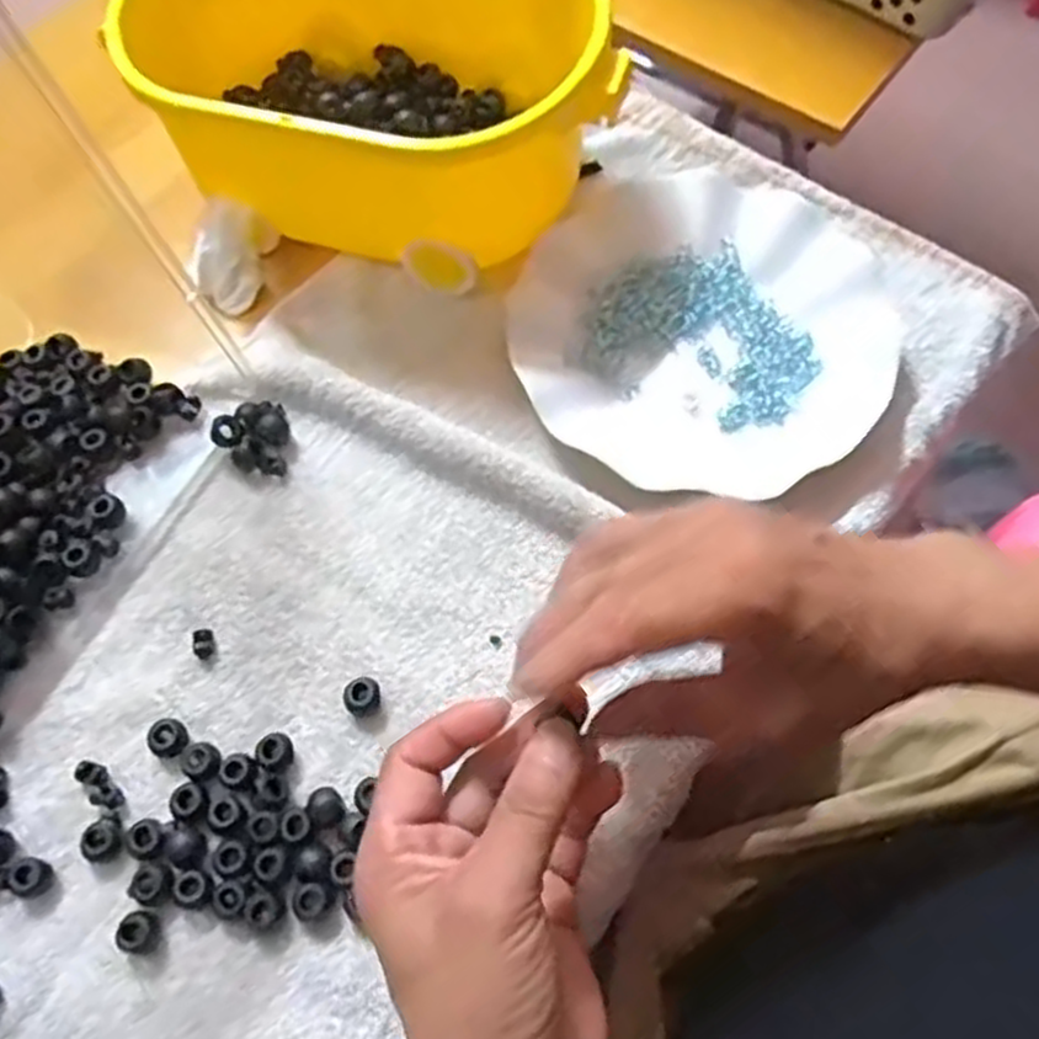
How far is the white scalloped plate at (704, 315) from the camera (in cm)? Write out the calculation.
Edges: (507, 335), (903, 335)
Actual span ≈ 19.7 cm
Apparent span = 903 − 507 = 396 px
Focal length ≈ 920 px
Depth = focal length × actual span ÷ apparent span = 920 × 19.7 ÷ 396 = 45.8 cm
